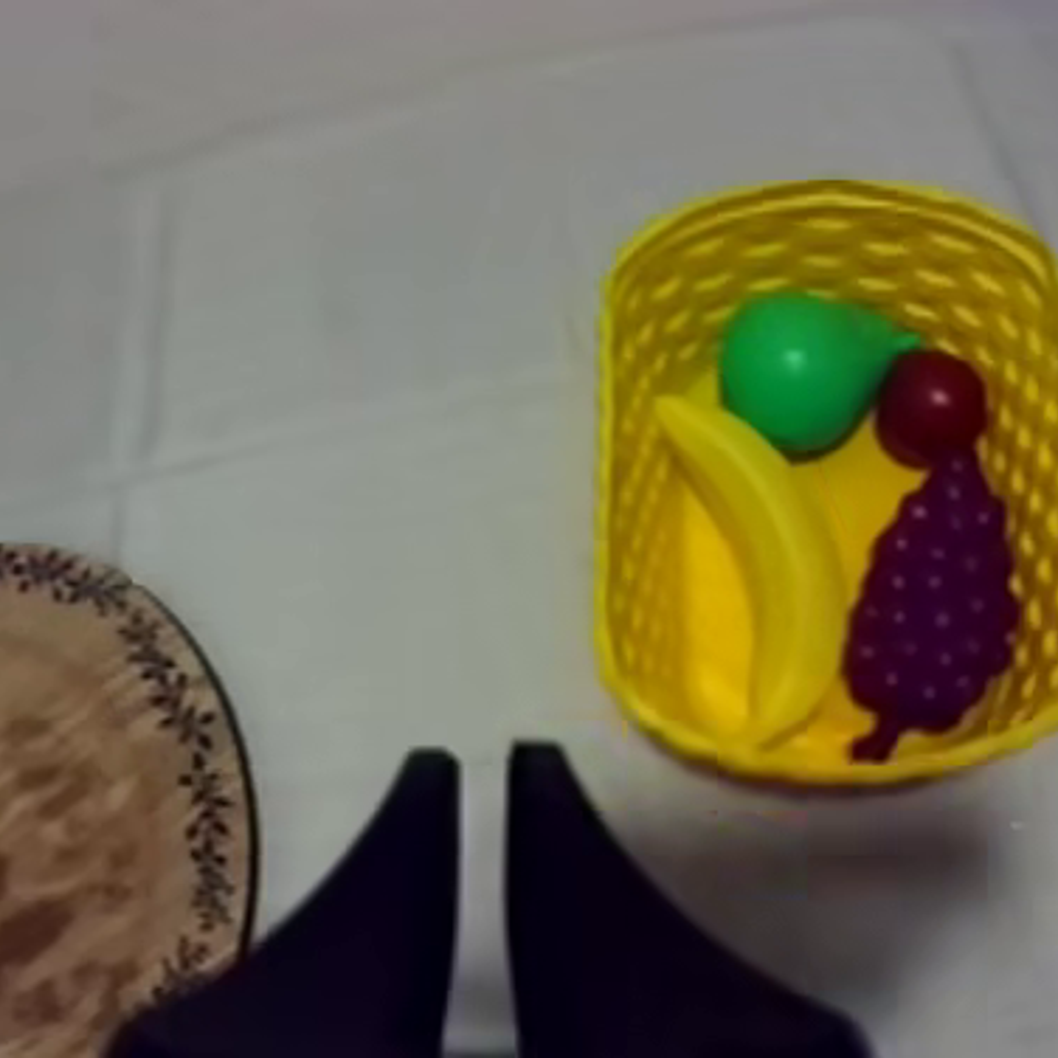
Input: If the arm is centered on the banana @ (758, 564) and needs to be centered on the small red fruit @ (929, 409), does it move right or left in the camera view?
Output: right
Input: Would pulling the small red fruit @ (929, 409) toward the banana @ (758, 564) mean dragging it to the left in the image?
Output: yes
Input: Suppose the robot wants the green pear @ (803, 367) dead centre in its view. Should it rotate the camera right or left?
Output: right
